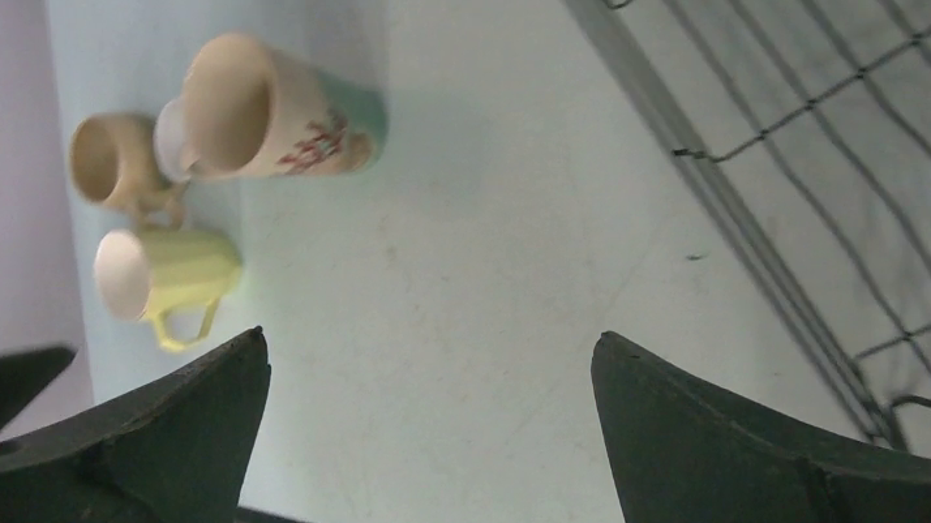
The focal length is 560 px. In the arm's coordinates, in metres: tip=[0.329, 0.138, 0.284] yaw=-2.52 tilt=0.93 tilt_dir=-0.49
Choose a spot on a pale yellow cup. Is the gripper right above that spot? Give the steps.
Pale yellow cup: pixel (167, 271)
Spot straight below the gripper: (635, 274)
Offset right in the picture ≈ -0.369 m
Offset up in the picture ≈ -0.007 m
Picture right, in the arm's axes = (cos(yaw), sin(yaw)) = (cos(-2.52), sin(-2.52)) = (-0.813, -0.582)
Picture up, in the arm's axes = (-sin(yaw), cos(yaw)) = (0.582, -0.813)
Move = offset right × picture right + offset up × picture up = -0.369 × (-0.813, -0.582) + (-0.007) × (0.582, -0.813) = (0.296, 0.220) m
Target = tip + move = (0.329, 0.138) + (0.296, 0.220) = (0.625, 0.358) m
Length of the move = √(0.296² + 0.220²) = 0.369 m
Lined up (within 0.02 m)? 0.369 ≥ 0.02, so no
